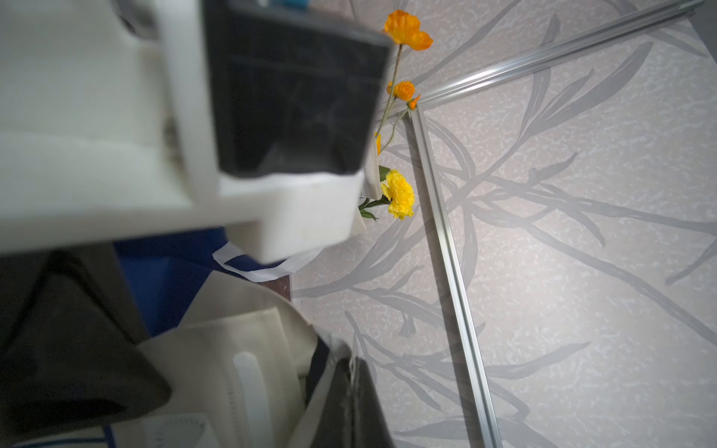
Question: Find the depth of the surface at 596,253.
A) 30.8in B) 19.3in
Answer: B)

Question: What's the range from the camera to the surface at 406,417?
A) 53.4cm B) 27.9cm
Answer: A)

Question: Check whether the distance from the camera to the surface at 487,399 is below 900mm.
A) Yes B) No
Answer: A)

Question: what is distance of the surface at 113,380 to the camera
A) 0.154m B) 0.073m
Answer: B)

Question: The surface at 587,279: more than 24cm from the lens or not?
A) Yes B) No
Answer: A)

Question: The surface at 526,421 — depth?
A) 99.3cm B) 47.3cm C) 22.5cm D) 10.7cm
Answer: B)

